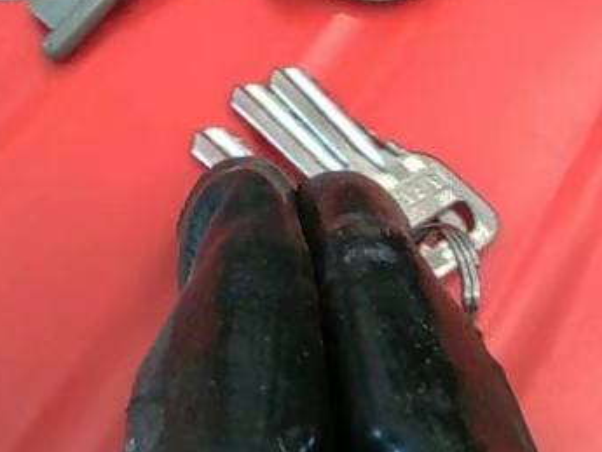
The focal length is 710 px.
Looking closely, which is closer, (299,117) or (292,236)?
(292,236)

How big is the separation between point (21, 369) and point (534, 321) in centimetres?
7.7

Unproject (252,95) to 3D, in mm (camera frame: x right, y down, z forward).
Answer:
(-9, -22, 117)

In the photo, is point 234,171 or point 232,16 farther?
point 232,16

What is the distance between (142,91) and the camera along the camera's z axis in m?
0.121

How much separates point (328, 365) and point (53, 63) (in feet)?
0.290

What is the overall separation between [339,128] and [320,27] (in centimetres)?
2.3

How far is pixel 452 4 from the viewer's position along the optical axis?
126 millimetres

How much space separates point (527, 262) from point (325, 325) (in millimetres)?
55

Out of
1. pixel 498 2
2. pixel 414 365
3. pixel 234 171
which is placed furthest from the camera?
pixel 498 2

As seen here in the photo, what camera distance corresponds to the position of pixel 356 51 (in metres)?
0.122

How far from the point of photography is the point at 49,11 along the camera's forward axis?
125 millimetres

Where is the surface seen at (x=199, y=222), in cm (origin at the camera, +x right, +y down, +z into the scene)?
(-1.4, -0.1, 9.5)

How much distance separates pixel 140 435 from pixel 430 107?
7.9 cm

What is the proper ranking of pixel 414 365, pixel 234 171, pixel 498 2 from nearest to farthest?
pixel 414 365 → pixel 234 171 → pixel 498 2

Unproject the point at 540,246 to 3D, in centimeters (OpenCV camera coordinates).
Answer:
(3.7, 0.3, 11.0)

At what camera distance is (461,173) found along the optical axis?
0.113 metres

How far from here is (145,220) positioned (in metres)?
0.111

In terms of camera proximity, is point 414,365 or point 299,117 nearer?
point 414,365

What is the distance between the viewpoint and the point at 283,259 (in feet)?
0.222

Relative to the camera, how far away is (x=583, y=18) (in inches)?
4.88

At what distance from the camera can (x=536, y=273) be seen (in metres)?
0.108

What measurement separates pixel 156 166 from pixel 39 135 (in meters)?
0.022
